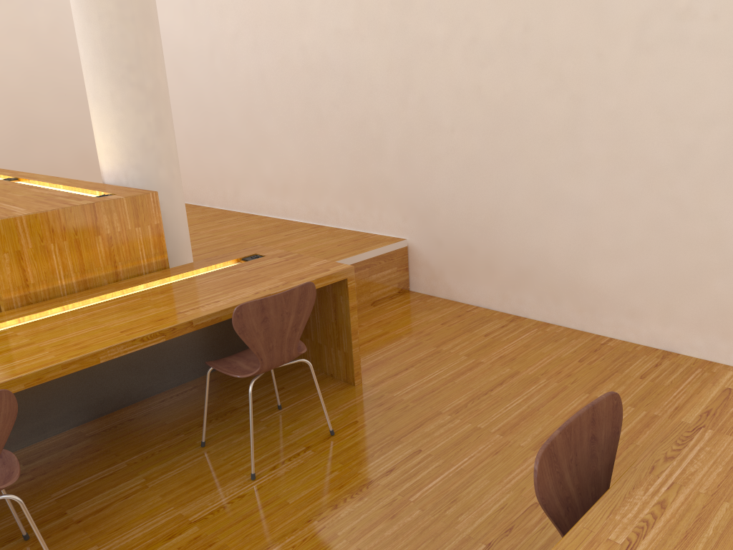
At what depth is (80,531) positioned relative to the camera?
7.19ft

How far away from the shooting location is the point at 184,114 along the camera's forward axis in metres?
6.06

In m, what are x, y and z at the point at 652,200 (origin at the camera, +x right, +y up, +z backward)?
(1.43, 0.37, -3.17)

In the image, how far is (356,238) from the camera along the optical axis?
4515 millimetres

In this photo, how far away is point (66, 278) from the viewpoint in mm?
2812

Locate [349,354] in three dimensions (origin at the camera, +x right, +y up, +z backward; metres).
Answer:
(-0.08, -0.38, -3.09)

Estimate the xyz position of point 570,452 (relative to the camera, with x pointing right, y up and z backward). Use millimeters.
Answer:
(439, -384, -1369)

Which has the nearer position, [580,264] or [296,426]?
[296,426]

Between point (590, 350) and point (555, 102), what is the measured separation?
1332 mm

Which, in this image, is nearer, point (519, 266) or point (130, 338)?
point (130, 338)

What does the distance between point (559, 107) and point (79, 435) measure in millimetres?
2870

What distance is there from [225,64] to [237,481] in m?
4.01

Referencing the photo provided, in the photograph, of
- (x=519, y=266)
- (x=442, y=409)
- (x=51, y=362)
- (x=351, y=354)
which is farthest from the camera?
(x=519, y=266)

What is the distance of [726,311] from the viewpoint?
305 centimetres

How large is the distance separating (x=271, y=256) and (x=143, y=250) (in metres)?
0.62

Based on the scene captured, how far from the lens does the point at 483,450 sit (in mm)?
2519

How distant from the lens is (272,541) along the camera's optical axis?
2084mm

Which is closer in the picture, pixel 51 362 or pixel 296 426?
pixel 51 362

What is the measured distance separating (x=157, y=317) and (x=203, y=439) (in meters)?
0.58

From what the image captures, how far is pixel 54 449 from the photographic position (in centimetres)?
272

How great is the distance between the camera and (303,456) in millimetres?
2552

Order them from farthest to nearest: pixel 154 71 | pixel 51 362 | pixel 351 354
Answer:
pixel 154 71
pixel 351 354
pixel 51 362

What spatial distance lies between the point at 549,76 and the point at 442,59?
0.73m
